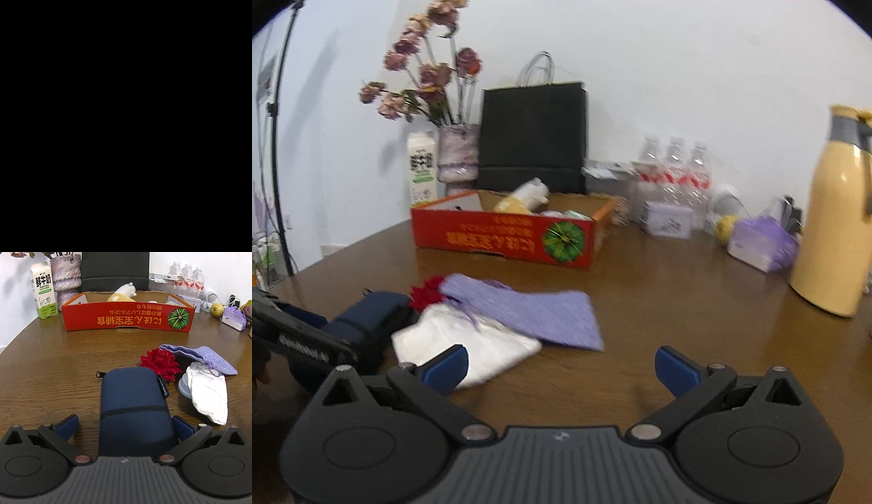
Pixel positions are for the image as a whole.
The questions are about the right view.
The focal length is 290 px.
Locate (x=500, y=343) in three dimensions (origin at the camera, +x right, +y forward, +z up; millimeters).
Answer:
(-48, 217, -50)

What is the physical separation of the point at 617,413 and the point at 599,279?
0.215 metres

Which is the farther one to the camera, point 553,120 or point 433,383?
point 553,120

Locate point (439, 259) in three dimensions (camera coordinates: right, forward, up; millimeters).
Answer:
(-192, 421, 32)

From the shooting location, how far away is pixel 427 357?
186 millimetres

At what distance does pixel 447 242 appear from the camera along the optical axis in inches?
17.60

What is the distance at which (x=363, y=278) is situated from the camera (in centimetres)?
35.4

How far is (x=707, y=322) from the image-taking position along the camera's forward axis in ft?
0.917

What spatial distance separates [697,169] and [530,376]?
2.031 feet

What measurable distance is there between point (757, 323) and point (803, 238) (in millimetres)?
204

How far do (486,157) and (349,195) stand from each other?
710 mm

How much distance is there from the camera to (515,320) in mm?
232

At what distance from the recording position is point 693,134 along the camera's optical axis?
23.60 inches

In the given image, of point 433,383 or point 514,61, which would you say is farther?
point 514,61

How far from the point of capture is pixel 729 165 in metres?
0.605

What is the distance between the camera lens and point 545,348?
0.238 metres

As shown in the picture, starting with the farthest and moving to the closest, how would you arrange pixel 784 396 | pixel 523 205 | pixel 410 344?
pixel 523 205 → pixel 410 344 → pixel 784 396
